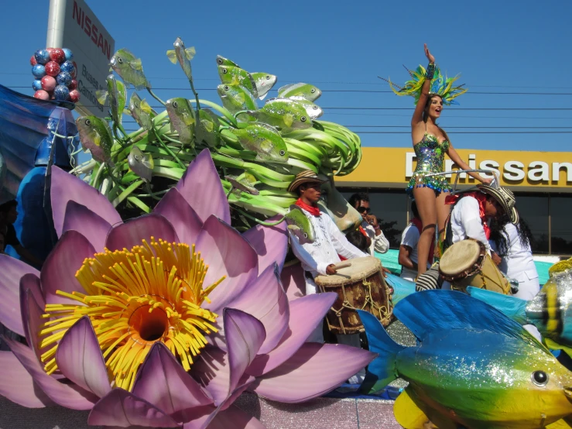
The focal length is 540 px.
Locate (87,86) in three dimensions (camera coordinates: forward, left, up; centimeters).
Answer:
(461, 169, 109)

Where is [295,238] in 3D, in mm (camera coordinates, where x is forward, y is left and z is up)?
(2021, -35, -88)

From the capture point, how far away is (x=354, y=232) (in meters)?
4.15

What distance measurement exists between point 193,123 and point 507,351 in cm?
110

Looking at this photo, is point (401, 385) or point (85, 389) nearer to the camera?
point (85, 389)

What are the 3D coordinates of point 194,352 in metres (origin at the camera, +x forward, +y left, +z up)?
(1.31, 0.22, -0.33)

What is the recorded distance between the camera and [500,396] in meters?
1.15

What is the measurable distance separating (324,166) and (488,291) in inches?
33.4

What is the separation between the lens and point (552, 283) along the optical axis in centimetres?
128

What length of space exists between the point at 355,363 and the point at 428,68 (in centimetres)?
266

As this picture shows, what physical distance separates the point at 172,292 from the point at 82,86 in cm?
356

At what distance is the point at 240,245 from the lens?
1.42 m

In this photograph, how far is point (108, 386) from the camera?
1.21 meters

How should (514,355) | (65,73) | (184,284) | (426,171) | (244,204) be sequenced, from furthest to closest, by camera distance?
(426,171) → (65,73) → (244,204) → (184,284) → (514,355)

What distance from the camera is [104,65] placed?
5227mm

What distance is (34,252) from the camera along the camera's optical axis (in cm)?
211

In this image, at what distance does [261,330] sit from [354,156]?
3.73 ft

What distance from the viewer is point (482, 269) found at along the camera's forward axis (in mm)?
2414

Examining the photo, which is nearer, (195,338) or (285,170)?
(195,338)

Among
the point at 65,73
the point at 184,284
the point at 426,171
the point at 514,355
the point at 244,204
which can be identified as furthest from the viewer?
the point at 426,171

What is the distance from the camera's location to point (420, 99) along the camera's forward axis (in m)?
3.66

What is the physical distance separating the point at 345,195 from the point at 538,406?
12519mm
